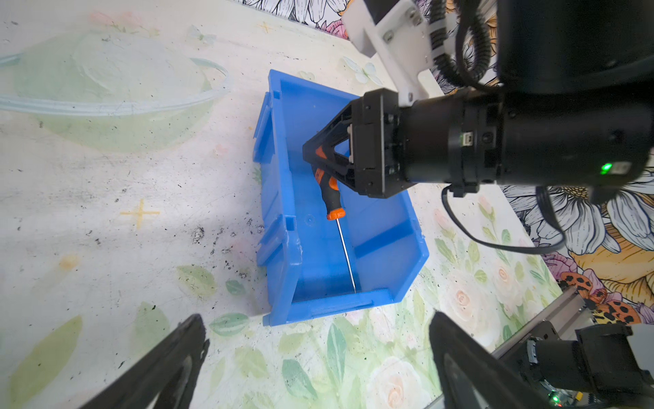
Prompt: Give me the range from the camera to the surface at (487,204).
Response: 554 millimetres

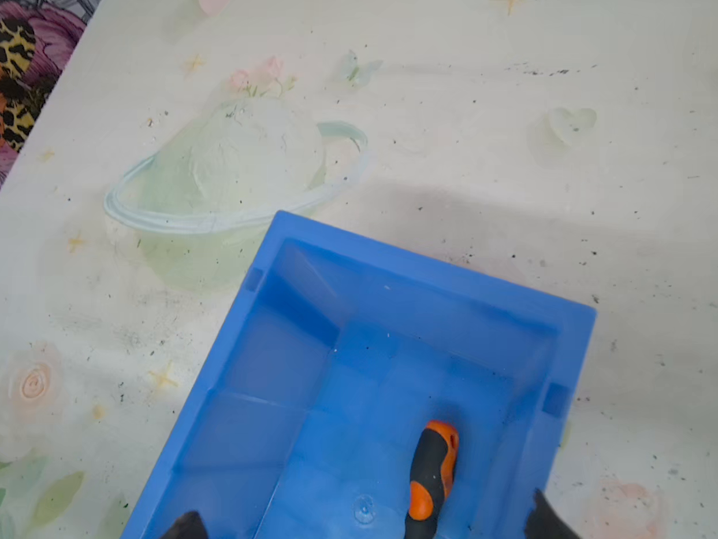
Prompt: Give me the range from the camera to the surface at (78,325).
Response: 363 millimetres

